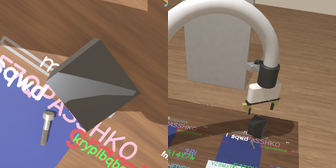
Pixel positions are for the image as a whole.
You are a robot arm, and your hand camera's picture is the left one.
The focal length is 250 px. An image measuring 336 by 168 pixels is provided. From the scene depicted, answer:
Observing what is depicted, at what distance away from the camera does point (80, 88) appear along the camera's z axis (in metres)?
0.197

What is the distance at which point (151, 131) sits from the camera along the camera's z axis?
26.4 cm

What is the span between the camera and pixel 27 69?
246 mm

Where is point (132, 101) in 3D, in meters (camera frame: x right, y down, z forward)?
(0.049, 0.017, 0.257)

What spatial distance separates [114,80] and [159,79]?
0.076 metres

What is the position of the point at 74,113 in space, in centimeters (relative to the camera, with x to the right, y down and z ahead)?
(-0.8, 2.4, 20.1)

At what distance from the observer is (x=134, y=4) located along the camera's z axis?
237 mm

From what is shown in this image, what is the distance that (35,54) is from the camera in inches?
9.56

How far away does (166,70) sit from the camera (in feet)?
0.825

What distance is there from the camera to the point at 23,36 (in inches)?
9.40

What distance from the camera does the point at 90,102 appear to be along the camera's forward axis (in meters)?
0.200
